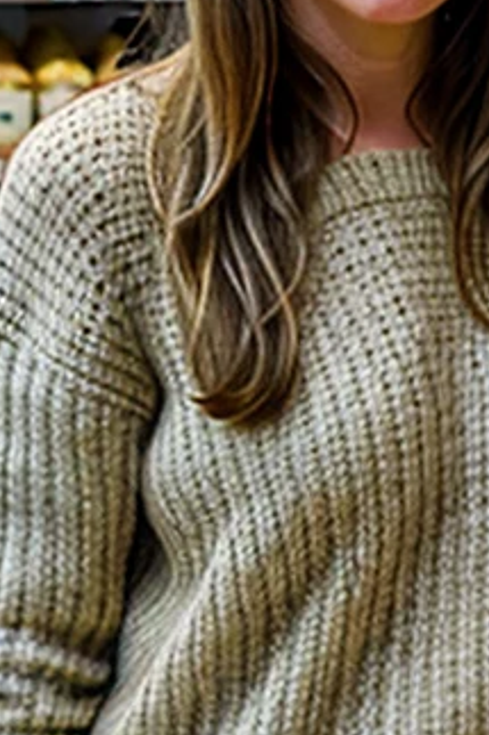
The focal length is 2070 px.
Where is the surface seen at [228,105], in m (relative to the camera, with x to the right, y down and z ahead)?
(-0.01, -0.16, 1.24)

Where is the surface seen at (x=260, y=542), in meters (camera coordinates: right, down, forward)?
(0.01, 0.10, 1.21)

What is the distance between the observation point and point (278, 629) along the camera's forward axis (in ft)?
4.01

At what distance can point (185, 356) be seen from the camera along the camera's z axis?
1222 mm

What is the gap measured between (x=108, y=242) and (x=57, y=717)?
0.29 m

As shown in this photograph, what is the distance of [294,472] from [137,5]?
296cm

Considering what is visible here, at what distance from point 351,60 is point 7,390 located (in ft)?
0.97

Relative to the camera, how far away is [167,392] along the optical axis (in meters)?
1.24

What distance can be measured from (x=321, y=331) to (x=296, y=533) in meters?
0.12

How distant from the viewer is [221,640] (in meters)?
1.22

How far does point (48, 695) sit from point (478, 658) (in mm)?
260

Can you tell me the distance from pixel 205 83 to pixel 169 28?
6.3 inches

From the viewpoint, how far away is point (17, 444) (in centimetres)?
123

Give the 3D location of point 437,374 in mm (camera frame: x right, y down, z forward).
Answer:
(114, 4, 1222)

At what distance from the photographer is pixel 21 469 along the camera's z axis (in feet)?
4.05

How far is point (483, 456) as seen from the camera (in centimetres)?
122

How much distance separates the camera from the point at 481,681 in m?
1.21

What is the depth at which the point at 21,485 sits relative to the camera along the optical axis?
1234mm
